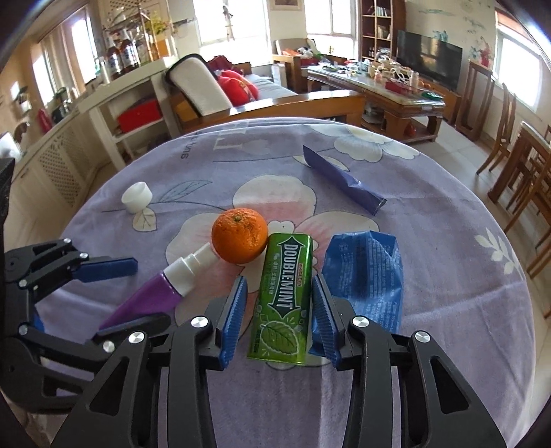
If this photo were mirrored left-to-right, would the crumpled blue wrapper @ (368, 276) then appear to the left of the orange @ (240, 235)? yes
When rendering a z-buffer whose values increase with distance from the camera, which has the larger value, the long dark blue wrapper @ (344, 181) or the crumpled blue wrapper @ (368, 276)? the long dark blue wrapper
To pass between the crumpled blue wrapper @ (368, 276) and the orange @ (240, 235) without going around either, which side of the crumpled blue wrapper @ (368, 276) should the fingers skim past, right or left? left
